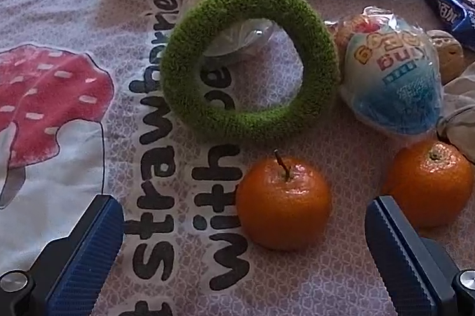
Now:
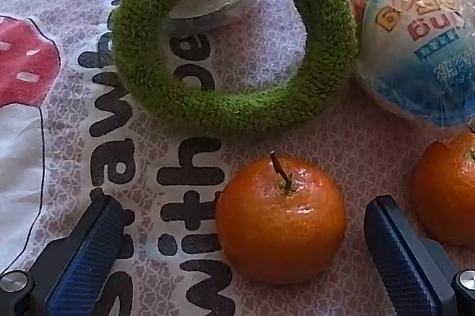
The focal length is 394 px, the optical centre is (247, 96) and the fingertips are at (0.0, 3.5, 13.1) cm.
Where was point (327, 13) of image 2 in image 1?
[316, 52]
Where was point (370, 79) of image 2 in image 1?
[351, 100]
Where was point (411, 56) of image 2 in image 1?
[380, 82]
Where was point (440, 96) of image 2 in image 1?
[402, 112]
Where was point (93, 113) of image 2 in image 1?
[142, 127]
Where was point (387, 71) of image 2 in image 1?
[363, 94]
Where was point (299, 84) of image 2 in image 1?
[297, 105]
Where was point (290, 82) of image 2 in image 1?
[291, 103]
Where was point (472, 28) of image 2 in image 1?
[429, 59]
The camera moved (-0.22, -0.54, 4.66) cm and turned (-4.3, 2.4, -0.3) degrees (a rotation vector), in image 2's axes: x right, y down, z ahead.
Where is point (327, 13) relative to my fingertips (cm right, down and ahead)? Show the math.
In image 1: (316, 52)
Lens distortion: small
Corrected for the turn = (316, 52) rotated by (4.3, -2.4, 0.3) degrees = (300, 22)
Parallax in x = 300 - 327 = -27 px
Pixels from centre = 300 - 247 = 53 px
Depth = (focal length * move right - pixels from centre * move ahead) / parallax = (394 * (-0.22) - 53 * 4.66) / (-27) = (-86.68 - 246.98) / (-27) = -333.66 / (-27) = 12.4 cm
Right of the camera = (x - centre x) * depth / focal length = (327 - 247) * 12.4 / 394 = 2.5 cm
Down from the camera = (y - centre y) * depth / focal length = (13 - 96) * 12.4 / 394 = -2.6 cm
Offset = (right, down, depth) - fingertips = (2.5, -2.6, 12.4) - (0.0, 3.5, 13.1) = (2.5, -6.1, -0.7) cm
Would the fingertips close on that exact spot? no
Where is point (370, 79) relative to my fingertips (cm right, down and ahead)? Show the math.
In image 1: (351, 100)
Lens distortion: small
Corrected for the turn = (351, 100) rotated by (4.3, -2.4, 0.3) degrees = (334, 71)
Parallax in x = 334 - 370 = -36 px
Pixels from centre = 334 - 247 = 87 px
Depth = (focal length * move right - pixels from centre * move ahead) / parallax = (394 * (-0.22) - 87 * 4.66) / (-36) = (-86.68 - 405.42) / (-36) = -492.1 / (-36) = 13.7 cm
Right of the camera = (x - centre x) * depth / focal length = (370 - 247) * 13.7 / 394 = 4.3 cm
Down from the camera = (y - centre y) * depth / focal length = (79 - 96) * 13.7 / 394 = -0.6 cm
Offset = (right, down, depth) - fingertips = (4.3, -0.6, 13.7) - (0.0, 3.5, 13.1) = (4.3, -4.1, 0.6) cm
Would the fingertips close on that exact spot? no
